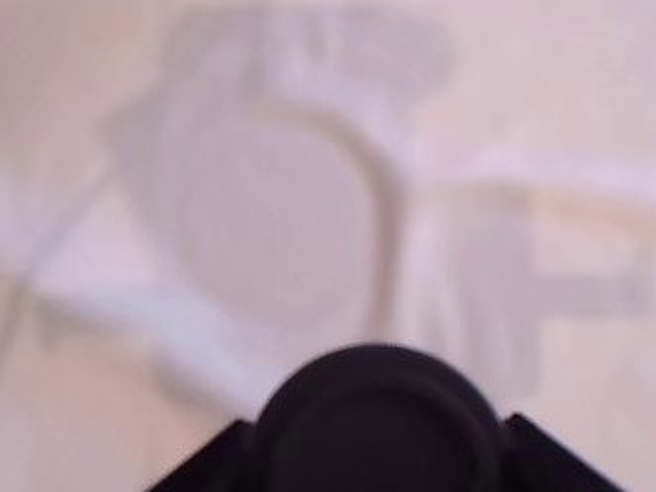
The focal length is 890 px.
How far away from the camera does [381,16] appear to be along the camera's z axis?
0.318 m

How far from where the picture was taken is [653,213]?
0.994ft

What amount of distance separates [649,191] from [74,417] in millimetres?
207

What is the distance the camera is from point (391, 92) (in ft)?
1.027

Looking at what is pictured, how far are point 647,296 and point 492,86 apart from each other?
0.089m

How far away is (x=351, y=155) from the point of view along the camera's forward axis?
31.0 cm

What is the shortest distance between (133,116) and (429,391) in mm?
231

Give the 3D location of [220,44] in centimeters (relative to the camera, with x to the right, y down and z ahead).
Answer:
(-3.8, -7.2, 31.9)

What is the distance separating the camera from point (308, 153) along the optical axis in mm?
310

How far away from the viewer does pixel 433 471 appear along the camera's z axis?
0.109 m

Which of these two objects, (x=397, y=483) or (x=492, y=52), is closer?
(x=397, y=483)

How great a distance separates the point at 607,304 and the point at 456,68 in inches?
3.79

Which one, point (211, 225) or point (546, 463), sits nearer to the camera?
point (546, 463)

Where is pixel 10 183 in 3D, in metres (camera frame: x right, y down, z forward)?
(-0.111, -0.022, 0.316)

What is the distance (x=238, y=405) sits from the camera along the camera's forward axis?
295 mm

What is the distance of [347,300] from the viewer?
301mm

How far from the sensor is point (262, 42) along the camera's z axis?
1.045ft

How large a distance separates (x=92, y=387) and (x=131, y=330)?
0.023 m

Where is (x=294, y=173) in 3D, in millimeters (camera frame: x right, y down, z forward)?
(-12, -25, 309)

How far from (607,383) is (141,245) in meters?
0.162
